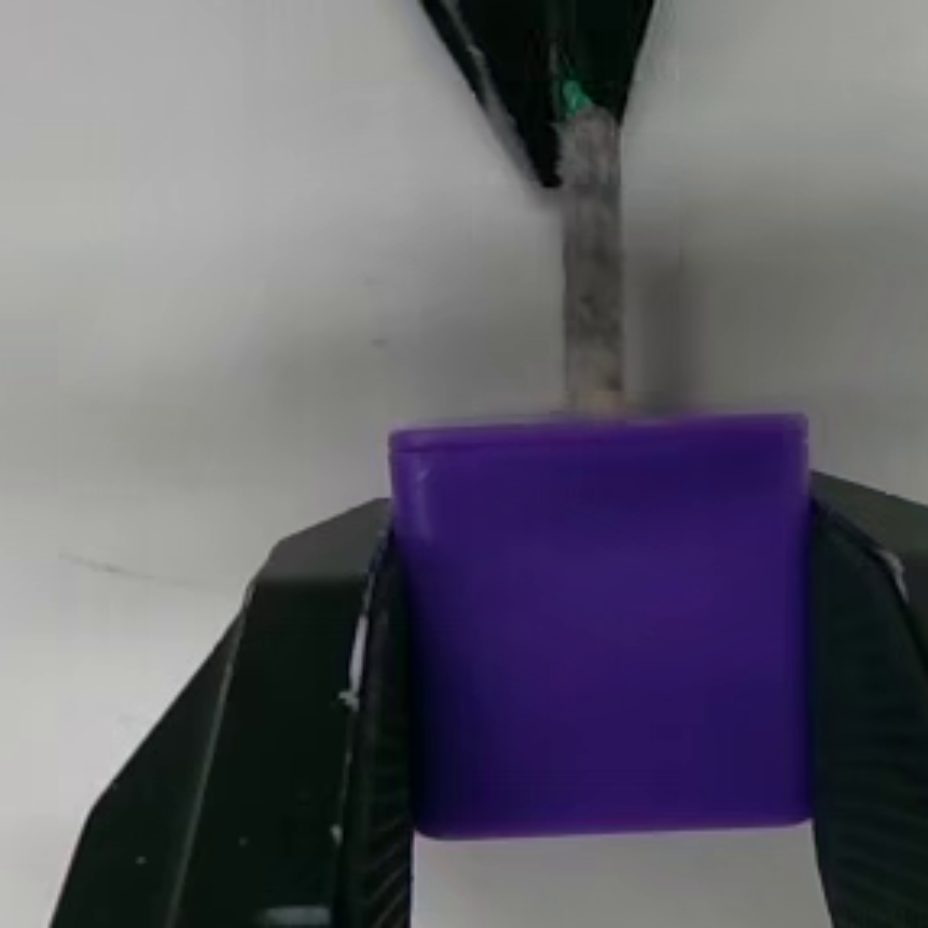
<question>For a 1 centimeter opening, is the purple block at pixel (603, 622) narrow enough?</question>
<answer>nope</answer>
